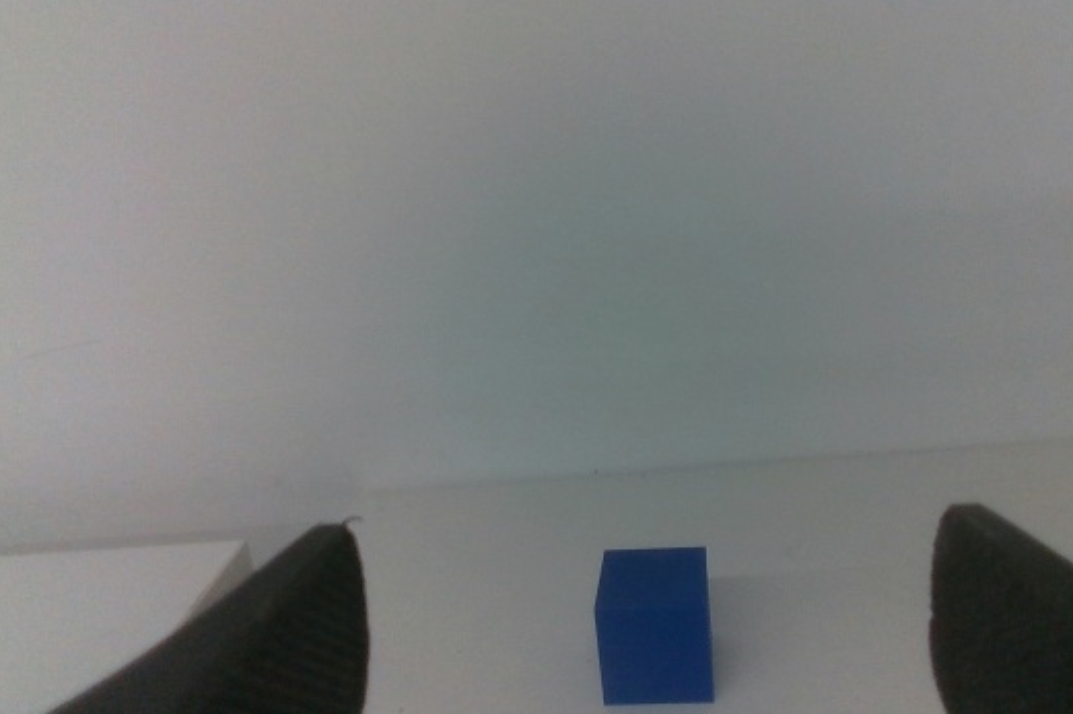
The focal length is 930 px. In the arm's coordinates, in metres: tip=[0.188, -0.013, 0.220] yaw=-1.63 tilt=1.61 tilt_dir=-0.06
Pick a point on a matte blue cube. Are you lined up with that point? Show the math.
Matte blue cube: pixel (653, 626)
Going straight down, the gripper lands: below the picture
Offset right in the picture ≈ 0.004 m
Offset up in the picture ≈ 0.248 m
Picture right, in the arm's axes = (cos(yaw), sin(yaw)) = (cos(-1.63), sin(-1.63)) = (-0.059, -0.998)
Picture up, in the arm's axes = (-sin(yaw), cos(yaw)) = (0.998, -0.059)
Move = offset right · picture right + offset up · picture up = 0.004 · (-0.059, -0.998) + 0.248 · (0.998, -0.059) = (0.247, -0.019) m
Target = tip + move = (0.188, -0.013) + (0.247, -0.019) = (0.435, -0.032) m
Distance to move = √(0.247² + (-0.019)²) = 0.248 m
Lined up (within 0.02 m)? 0.248 ≥ 0.02, so no
